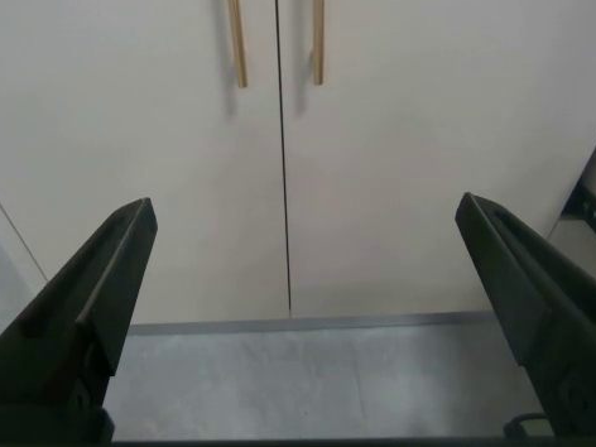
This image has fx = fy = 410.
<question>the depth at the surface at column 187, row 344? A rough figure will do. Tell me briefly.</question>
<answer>The camera is 81 centimeters from the surface at column 187, row 344.</answer>
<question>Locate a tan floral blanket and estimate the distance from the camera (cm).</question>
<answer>I can't tell, because I don't see any tan floral blanket.</answer>
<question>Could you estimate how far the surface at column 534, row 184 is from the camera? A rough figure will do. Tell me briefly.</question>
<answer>It's roughly 57 centimeters from the lens.</answer>
